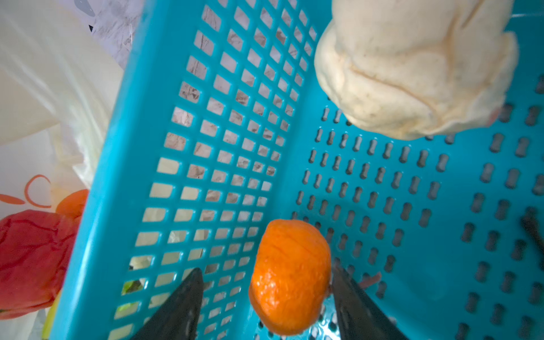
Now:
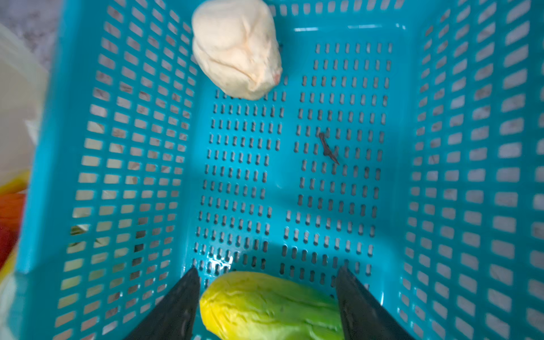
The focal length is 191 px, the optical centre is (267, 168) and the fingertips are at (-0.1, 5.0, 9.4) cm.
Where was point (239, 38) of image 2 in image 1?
[438, 31]
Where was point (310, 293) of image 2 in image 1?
out of view
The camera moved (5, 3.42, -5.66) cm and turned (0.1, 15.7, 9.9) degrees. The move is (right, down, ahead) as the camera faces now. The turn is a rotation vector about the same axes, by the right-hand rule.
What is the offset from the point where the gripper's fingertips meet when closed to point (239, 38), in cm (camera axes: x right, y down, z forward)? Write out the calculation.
Match in image 1: (438, 31)
Lens distortion: small
Corrected for the turn = (438, 31) rotated by (-0.1, -15.7, -9.9) degrees = (341, 34)
Parallax in x = 341 − 239 = 102 px
Pixels from centre = 341 − 267 = 74 px
Depth = (focal length × move right − pixels from centre × move ahead) ÷ parallax = (191 × 5 − 74 × (-5.66)) ÷ 102 = (955 − (-418.84)) ÷ 102 = 1373.84 ÷ 102 = 13.5 cm
Right of the camera ≈ -2.0 cm
Down from the camera ≈ -8.7 cm
Offset = (right, down, depth) − fingertips = (-2.0, -8.7, 13.5) − (-0.1, 5.0, 9.4) = (-1.9, -13.7, 4.1) cm
Between the fingers? no
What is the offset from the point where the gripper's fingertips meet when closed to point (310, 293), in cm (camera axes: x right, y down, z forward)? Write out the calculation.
Match in image 1: out of view, so can't triangulate
Depth ≈ 13.9 cm
Right of the camera ≈ 3.1 cm
Down from the camera ≈ 8.6 cm
Offset = (right, down, depth) − fingertips = (3.1, 8.6, 13.9) − (-0.1, 5.0, 9.4) = (3.2, 3.6, 4.5) cm
Between the fingers? no
